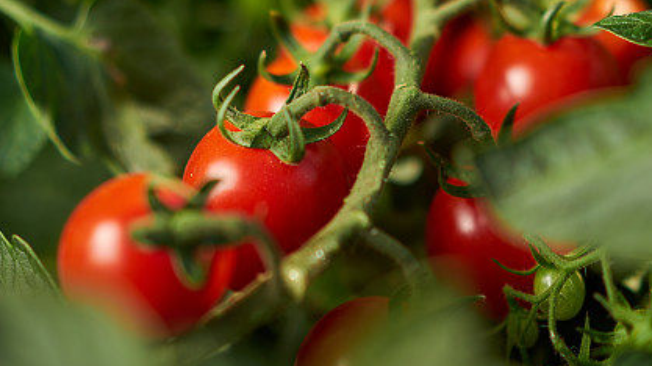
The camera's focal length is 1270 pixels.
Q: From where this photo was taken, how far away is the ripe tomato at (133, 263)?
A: 20.0cm or so.
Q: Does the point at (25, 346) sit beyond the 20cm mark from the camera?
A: No
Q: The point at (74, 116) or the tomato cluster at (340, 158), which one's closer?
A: The closer one is the tomato cluster at (340, 158).
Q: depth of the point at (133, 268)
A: 20.0cm or so.
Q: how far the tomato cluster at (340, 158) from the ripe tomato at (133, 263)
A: Close to 3.9cm.
